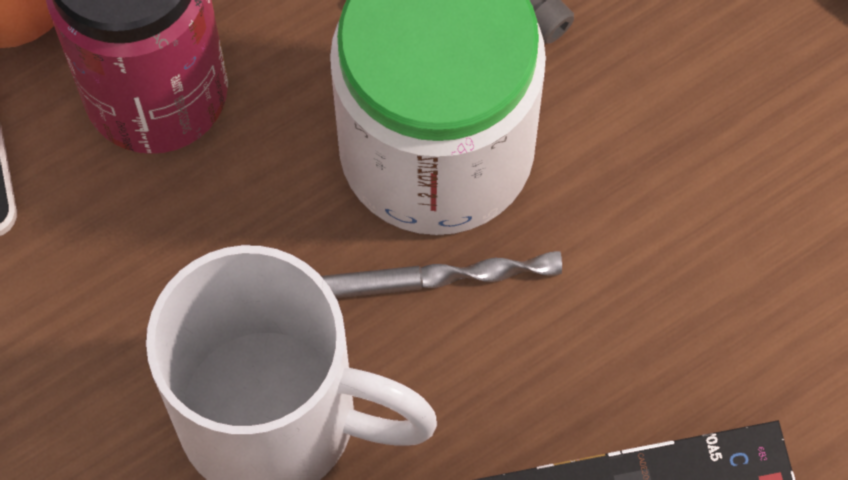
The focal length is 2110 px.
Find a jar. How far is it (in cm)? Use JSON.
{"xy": [437, 107], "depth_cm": 79.7}
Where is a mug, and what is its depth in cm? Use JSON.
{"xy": [265, 366], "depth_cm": 87.4}
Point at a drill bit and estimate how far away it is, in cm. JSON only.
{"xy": [437, 275], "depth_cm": 88.4}
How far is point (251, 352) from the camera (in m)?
0.876
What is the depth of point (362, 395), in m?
0.786
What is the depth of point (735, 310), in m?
0.887
